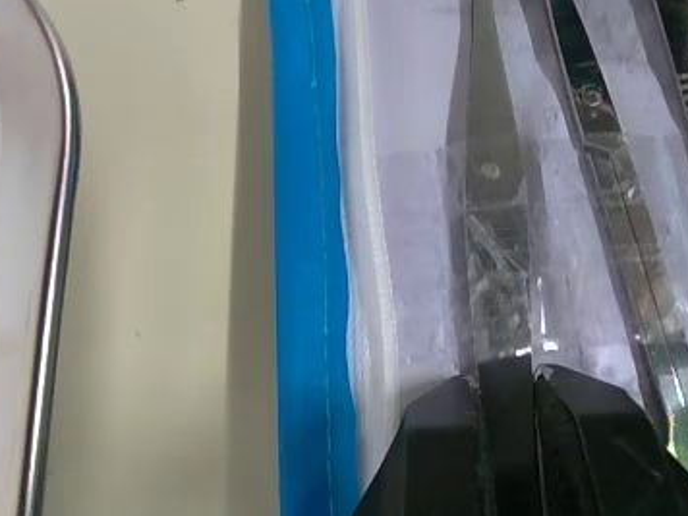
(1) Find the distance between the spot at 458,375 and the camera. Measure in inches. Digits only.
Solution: 4.2
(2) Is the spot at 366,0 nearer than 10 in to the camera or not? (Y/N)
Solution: Y.
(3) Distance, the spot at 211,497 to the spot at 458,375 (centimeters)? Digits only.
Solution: 4.2
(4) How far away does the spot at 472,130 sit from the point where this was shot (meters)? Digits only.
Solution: 0.125
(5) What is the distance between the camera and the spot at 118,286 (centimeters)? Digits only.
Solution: 13.1
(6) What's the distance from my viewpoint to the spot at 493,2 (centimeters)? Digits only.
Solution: 13.2
